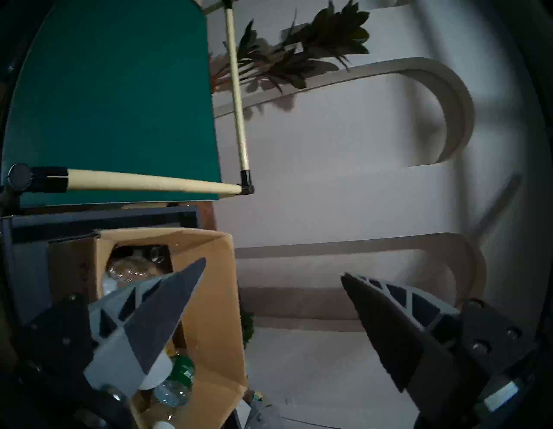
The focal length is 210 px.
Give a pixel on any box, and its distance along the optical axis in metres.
(209,299), 0.4 m
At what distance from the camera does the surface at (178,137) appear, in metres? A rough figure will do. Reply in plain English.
Roughly 0.6 m from the viewpoint.
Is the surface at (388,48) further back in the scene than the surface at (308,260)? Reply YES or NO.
NO
